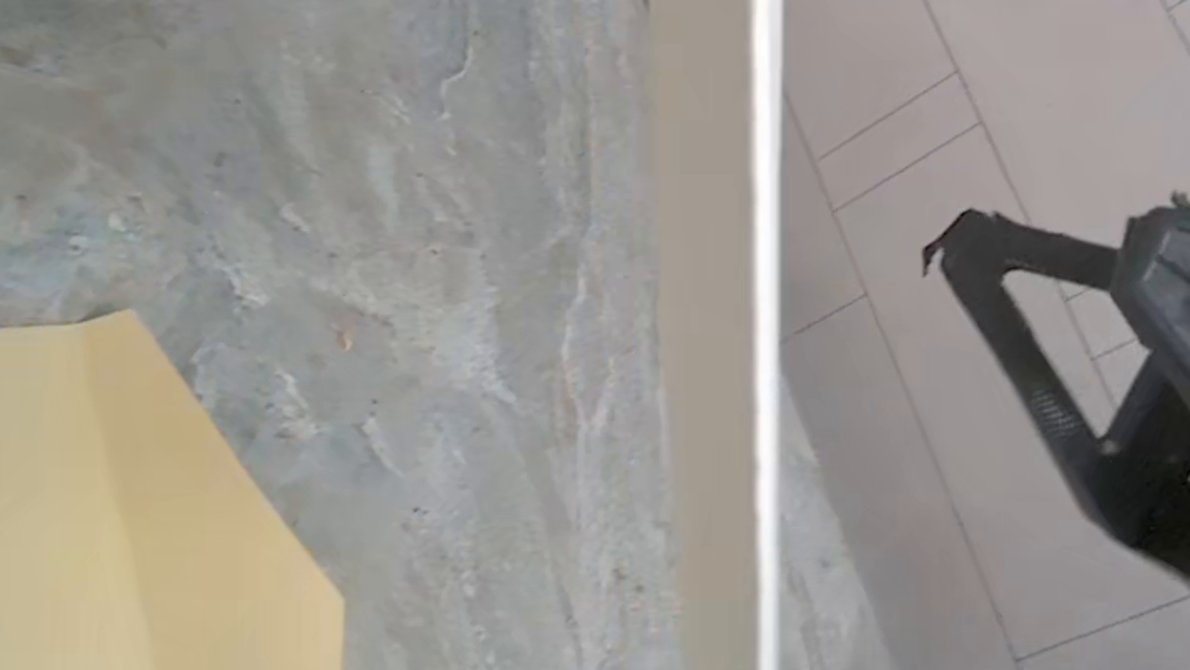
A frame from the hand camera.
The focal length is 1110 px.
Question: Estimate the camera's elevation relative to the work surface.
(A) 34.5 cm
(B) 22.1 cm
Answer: A

